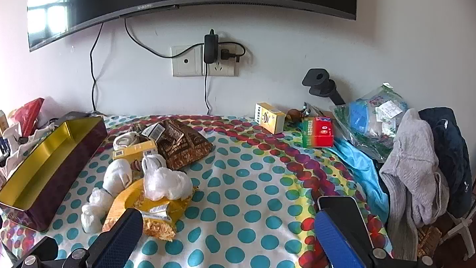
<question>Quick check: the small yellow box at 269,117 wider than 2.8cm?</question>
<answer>Yes.</answer>
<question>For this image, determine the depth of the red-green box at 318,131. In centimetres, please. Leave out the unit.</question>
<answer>43.4</answer>
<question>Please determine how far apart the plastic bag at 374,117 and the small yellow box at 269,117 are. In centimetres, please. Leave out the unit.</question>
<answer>27.2</answer>
